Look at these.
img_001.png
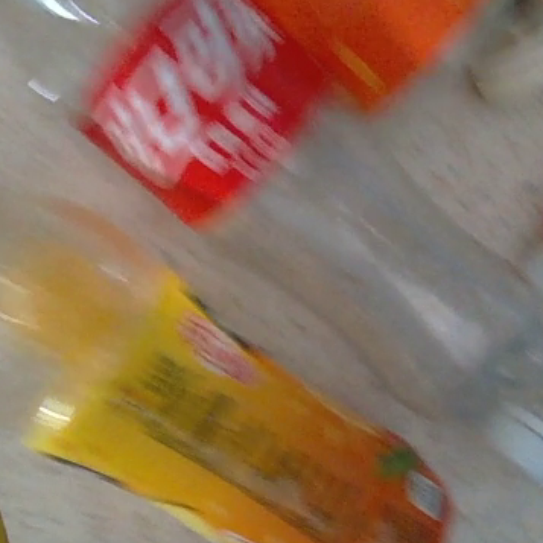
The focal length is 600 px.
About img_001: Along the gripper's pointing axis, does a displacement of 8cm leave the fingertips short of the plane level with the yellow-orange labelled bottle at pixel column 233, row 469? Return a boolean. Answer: False
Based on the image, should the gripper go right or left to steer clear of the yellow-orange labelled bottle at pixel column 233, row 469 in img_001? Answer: right
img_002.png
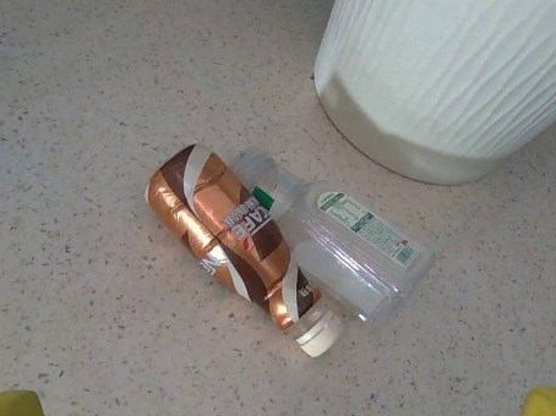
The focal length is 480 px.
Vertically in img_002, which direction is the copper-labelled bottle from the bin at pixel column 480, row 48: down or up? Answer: down
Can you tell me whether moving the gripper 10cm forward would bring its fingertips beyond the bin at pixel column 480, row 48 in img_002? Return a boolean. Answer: False
